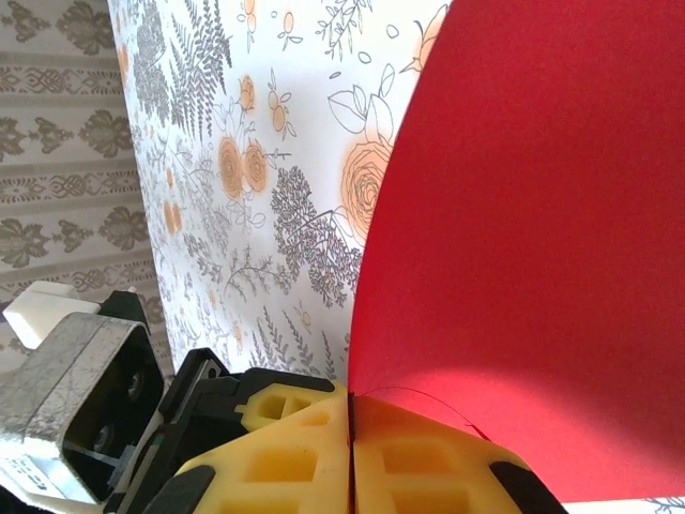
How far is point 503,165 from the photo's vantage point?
7.7cm

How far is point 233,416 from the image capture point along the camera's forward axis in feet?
0.531

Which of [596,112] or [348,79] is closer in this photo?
[596,112]

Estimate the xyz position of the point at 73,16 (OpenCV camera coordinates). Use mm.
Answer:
(-373, -329, 566)

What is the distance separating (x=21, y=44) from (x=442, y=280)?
69.4 centimetres

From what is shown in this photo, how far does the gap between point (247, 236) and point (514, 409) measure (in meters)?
0.207

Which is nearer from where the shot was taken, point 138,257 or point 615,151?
point 615,151

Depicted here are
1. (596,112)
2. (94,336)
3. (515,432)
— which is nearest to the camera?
(596,112)

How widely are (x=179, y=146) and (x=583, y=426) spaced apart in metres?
0.362

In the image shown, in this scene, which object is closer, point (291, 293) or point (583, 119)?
point (583, 119)

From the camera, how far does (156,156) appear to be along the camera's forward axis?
0.448m

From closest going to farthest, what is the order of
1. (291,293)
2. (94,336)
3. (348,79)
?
(94,336) → (348,79) → (291,293)

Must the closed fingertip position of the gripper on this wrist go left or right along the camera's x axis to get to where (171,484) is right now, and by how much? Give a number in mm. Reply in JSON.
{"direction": "left", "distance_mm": 26}

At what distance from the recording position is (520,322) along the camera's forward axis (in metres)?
0.088

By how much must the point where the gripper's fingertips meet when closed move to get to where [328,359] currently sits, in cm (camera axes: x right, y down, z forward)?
(-1.0, 1.6, 11.8)

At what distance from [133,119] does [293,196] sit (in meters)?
0.415

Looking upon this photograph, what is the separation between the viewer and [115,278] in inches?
25.39

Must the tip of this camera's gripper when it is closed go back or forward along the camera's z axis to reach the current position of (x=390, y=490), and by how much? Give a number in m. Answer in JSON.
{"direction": "back", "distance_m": 0.037}

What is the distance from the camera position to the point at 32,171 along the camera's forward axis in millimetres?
567

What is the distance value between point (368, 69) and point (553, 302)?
0.102m

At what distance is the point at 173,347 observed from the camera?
59.7 centimetres

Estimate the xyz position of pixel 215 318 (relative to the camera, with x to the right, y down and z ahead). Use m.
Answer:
(-0.117, 0.056, 0.375)

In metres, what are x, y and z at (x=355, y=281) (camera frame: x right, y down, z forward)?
(0.004, 0.010, 0.176)

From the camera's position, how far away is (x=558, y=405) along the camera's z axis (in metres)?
0.091

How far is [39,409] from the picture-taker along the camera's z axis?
106 millimetres

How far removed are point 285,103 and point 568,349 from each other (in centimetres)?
16.2

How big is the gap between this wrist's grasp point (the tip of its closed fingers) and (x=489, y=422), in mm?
35
